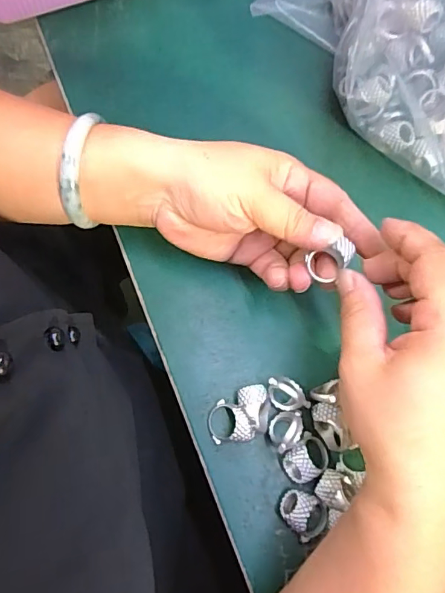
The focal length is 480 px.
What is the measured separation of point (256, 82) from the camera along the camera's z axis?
36.2cm

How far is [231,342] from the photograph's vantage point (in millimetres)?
311

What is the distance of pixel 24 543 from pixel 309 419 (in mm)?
177

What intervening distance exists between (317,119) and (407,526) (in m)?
0.272

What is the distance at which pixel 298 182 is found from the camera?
27.1 cm

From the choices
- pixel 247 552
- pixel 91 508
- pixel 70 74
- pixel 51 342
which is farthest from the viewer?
pixel 70 74

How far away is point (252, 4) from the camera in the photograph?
0.374 meters

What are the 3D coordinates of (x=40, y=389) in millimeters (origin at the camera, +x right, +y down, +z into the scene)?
(-78, 40, 205)

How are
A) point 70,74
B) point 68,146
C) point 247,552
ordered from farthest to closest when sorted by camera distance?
point 70,74 → point 247,552 → point 68,146

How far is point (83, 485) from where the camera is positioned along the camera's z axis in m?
0.205

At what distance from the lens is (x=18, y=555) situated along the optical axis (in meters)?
0.168

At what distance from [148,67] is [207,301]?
0.188 metres

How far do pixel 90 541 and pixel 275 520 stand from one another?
0.422 ft

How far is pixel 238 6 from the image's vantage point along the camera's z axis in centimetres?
37.3

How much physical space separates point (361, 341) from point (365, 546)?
0.286 ft

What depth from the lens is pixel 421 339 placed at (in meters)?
0.211

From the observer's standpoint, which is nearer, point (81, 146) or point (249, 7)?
point (81, 146)

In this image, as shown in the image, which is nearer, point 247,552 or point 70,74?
point 247,552

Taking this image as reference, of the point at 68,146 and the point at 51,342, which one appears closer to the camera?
the point at 51,342

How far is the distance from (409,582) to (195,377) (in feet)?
0.490

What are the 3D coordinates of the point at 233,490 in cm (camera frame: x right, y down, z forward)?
(0.6, 11.5, 29.2)

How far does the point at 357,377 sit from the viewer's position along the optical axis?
22.5 centimetres

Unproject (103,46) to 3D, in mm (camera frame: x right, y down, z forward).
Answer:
(-93, -194, 357)
